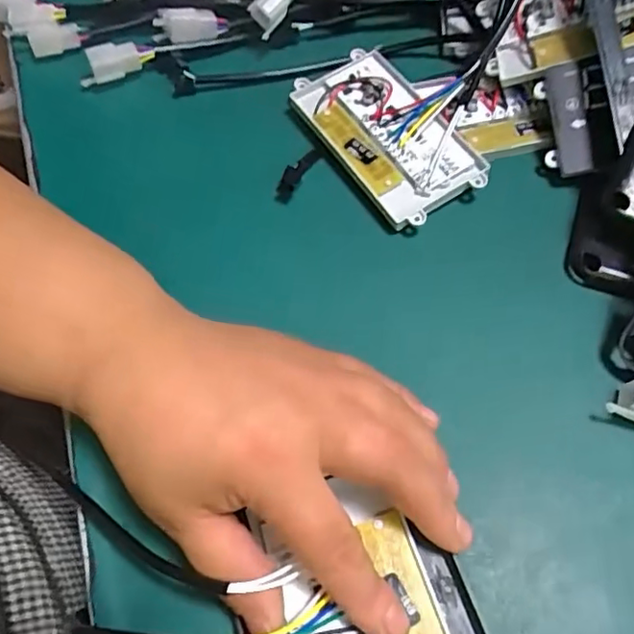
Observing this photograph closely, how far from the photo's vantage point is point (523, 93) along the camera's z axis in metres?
0.34

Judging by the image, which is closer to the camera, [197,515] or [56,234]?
[197,515]

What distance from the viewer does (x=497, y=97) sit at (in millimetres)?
339

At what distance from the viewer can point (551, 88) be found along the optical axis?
1.050 feet

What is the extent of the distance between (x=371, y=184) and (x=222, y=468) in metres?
0.18

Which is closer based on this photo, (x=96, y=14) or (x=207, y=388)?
(x=207, y=388)

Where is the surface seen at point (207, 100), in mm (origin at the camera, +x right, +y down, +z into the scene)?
(-68, -134, 363)

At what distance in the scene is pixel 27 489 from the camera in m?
0.30

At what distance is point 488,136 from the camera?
32.8 centimetres

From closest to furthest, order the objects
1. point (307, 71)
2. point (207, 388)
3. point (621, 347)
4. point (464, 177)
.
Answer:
point (207, 388) < point (621, 347) < point (464, 177) < point (307, 71)

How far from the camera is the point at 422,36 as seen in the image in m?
0.37

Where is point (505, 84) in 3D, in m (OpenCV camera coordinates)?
(0.108, -0.133, 0.336)

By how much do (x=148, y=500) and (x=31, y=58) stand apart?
0.31 m

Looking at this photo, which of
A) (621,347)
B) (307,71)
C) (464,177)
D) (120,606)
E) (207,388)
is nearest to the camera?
(207,388)

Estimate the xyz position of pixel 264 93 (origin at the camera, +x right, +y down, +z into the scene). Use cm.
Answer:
(-3.2, -13.5, 35.7)

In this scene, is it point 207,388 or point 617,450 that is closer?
point 207,388

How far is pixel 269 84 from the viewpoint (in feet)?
1.17

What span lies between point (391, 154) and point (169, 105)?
0.484ft

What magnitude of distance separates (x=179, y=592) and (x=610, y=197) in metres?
0.27

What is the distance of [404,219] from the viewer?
300 millimetres

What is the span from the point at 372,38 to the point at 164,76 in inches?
5.36

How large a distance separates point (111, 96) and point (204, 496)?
27.1cm

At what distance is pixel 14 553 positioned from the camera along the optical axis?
0.26m
